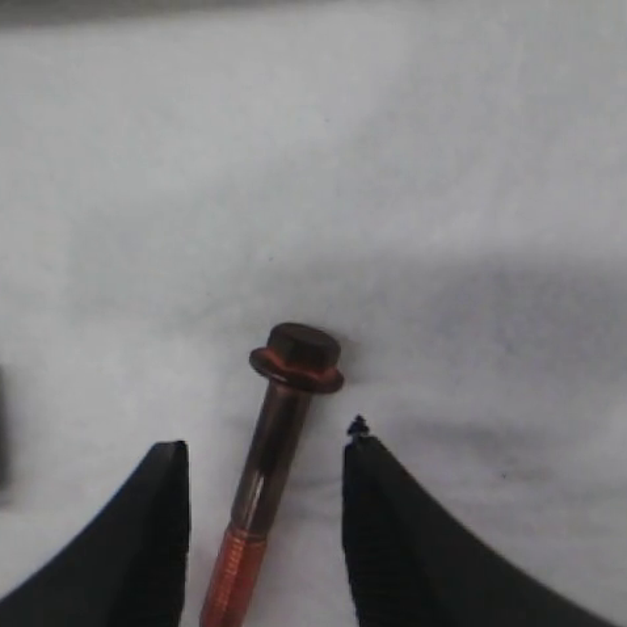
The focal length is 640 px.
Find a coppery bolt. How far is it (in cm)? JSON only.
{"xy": [256, 499], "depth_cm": 14.4}
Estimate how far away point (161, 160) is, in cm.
15.3
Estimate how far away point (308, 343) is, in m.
0.135
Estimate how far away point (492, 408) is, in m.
0.150
